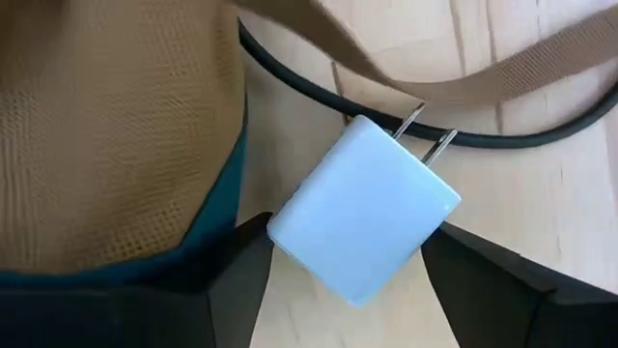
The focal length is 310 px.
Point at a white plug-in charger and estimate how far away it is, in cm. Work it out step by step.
Location: (372, 202)
Edges: (313, 274), (411, 155)
Size in the image = √((411 - 313)² + (274 - 155)²) = 154 px
True size ≈ 4.1 cm
Distance from the camera = focal length × true size / size in the image = 310 × 4.1 / 154 = 8.3 cm
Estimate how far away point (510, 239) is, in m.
0.123
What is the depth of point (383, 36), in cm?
11.8
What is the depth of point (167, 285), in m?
0.058
